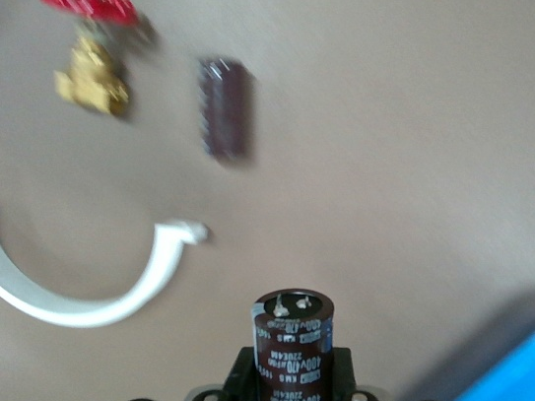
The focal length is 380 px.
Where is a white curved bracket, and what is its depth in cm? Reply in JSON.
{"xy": [27, 296], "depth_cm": 29.7}
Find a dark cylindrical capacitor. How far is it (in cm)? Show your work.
Location: (292, 317)
Edge pixels: (256, 360), (332, 360)
Size in the image = 332 - 256 = 76 px
Real size ≈ 2.8 cm
Distance from the camera = focal length × real size / size in the image = 380 × 2.8 / 76 = 14.0 cm
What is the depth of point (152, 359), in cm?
32.3
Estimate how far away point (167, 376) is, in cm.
32.7
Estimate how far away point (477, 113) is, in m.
0.27
